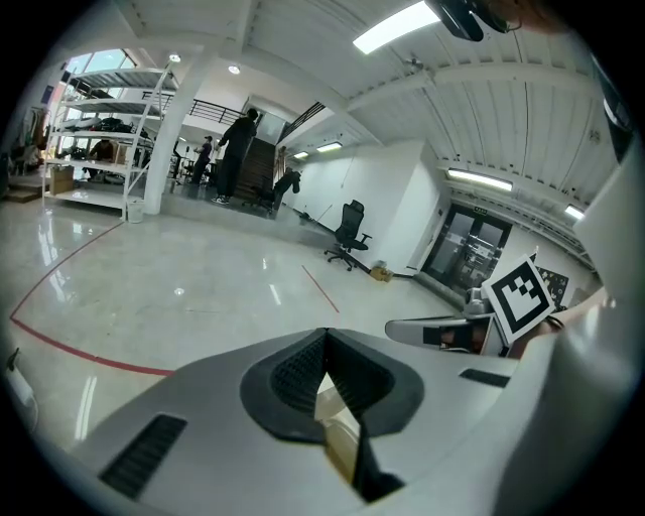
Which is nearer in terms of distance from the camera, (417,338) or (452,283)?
(417,338)

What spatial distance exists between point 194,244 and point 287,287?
1128 mm

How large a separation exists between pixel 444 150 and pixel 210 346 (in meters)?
4.000

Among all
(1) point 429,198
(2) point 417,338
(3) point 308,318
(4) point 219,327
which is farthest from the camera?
(1) point 429,198

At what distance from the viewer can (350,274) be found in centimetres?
234.3

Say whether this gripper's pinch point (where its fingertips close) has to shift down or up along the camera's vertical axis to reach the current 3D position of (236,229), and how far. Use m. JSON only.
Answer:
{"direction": "up", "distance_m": 0.507}

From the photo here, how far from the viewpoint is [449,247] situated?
141.97 inches

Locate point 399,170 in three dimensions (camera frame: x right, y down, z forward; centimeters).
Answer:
(142.9, -161.4, 242.3)

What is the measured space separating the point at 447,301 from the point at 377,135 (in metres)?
4.297

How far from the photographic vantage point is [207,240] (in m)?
1.526

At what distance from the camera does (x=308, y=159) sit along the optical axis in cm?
547.9

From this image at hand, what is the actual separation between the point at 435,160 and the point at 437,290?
322.5 centimetres

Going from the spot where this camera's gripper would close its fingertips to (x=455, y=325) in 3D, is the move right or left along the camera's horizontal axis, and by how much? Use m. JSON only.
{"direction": "right", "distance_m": 0.126}

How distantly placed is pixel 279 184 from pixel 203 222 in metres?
1.629

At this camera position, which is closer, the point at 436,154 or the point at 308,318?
the point at 308,318

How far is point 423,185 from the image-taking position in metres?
2.502

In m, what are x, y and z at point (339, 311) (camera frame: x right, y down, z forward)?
(0.148, 0.492, 1.319)

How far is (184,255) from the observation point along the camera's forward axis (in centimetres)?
110.5

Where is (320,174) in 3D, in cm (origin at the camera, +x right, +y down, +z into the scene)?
(-5.4, -269.6, 458.6)

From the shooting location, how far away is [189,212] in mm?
1803

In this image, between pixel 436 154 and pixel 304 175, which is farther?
pixel 304 175

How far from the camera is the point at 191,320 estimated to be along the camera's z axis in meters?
0.649

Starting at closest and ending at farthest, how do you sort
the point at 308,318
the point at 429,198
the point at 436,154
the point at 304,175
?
the point at 308,318
the point at 436,154
the point at 429,198
the point at 304,175

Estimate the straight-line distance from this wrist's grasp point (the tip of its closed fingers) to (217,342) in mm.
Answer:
844

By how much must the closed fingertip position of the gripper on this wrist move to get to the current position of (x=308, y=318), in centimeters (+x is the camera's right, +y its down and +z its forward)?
(-11.1, 41.0, 98.1)

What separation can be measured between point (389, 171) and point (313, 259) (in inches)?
88.30

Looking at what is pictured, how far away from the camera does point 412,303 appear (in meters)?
2.195
